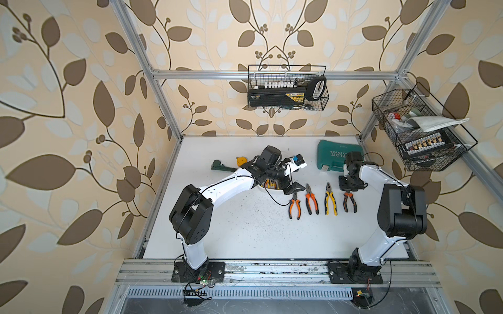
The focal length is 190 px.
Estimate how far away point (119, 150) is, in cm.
76.5
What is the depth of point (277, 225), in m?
0.881
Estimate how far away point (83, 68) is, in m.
0.608
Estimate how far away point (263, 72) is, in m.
0.926
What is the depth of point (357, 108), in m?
1.106
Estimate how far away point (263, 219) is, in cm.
89.7
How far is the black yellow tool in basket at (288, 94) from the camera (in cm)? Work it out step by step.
Edges: (286, 81), (289, 107)
Real span ≈ 11.2 cm
Span in the image = √((289 − 286)² + (107 − 81)²) = 26 px
Depth = focal length × real span ÷ span in the image = 190 × 11.2 ÷ 26 = 81.8 cm
